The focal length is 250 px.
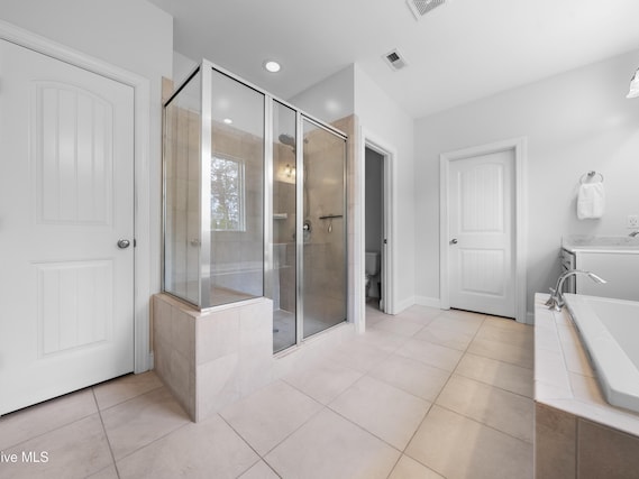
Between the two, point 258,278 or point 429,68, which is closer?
point 258,278

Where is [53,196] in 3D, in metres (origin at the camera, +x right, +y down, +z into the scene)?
(-1.50, -0.24, 1.30)

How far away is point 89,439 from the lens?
1.08m

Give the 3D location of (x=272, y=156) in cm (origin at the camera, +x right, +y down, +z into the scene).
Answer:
(-36, -61, 179)

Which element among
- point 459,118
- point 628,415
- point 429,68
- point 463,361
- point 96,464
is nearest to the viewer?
point 628,415

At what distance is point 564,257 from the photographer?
98.7 inches

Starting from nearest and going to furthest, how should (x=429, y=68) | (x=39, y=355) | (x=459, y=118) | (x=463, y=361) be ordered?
(x=39, y=355)
(x=463, y=361)
(x=429, y=68)
(x=459, y=118)

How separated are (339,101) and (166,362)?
266cm

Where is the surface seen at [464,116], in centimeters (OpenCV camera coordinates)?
(176, -152, 317)

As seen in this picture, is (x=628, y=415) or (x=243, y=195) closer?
(x=628, y=415)

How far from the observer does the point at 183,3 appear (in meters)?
1.71

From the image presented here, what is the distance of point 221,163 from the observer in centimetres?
151

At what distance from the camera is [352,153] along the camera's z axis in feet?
7.96

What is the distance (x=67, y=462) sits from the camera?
97 cm

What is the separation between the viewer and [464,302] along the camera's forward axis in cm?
324

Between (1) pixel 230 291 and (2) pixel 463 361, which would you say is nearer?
(1) pixel 230 291

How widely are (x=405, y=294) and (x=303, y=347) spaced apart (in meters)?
1.92

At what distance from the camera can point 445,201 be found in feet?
10.8

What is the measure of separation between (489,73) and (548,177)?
1231mm

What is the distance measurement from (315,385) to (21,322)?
5.46 feet

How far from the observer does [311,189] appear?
216cm

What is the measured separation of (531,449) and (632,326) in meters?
1.02

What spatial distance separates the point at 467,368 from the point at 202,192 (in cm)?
214
